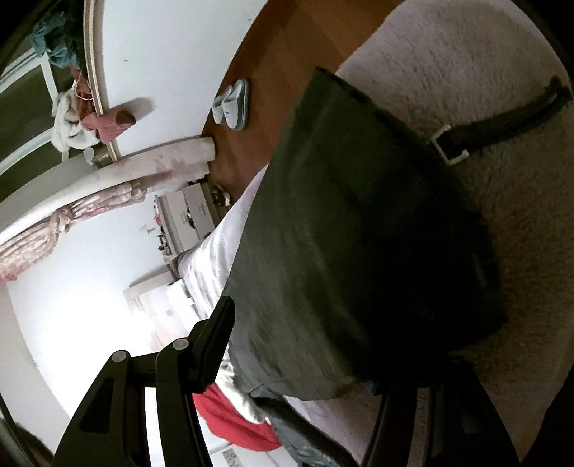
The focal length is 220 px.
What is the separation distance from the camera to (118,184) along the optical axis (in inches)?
46.11

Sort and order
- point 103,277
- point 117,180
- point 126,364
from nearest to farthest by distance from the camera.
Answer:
point 126,364
point 117,180
point 103,277

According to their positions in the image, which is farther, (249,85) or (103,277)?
(103,277)

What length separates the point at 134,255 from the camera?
1.731m

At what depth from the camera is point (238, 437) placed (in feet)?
3.915

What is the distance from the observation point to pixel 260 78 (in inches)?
28.12

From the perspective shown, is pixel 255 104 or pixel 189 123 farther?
pixel 189 123

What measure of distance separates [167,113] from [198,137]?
0.400 metres

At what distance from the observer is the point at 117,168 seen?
110.3 cm

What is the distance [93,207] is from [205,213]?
36.55 inches

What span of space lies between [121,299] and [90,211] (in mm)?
909

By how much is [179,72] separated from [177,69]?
2.4cm

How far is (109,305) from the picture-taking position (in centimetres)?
155.4

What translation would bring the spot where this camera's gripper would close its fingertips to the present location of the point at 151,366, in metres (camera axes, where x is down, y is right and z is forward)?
(0.011, -0.053, -0.060)

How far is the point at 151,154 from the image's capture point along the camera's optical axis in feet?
3.992

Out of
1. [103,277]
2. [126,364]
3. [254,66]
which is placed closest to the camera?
[126,364]

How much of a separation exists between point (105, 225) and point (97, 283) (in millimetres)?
548

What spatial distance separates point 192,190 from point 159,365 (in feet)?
6.174

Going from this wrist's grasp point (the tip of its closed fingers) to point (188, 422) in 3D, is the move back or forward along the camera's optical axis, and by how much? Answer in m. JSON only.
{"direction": "back", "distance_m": 0.086}

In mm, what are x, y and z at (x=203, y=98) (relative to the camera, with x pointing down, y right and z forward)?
(-839, -448, 1013)

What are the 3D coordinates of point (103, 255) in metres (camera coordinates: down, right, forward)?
(0.084, -1.660, 1.593)

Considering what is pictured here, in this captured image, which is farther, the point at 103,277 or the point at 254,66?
the point at 103,277

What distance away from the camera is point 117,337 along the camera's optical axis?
1539mm

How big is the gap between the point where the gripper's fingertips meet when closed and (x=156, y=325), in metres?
2.022

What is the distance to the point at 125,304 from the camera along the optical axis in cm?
163.2

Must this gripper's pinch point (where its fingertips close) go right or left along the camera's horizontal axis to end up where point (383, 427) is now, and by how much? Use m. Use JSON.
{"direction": "right", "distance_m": 0.026}

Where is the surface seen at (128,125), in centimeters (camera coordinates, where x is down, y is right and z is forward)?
(-62.4, -80.1, 83.2)
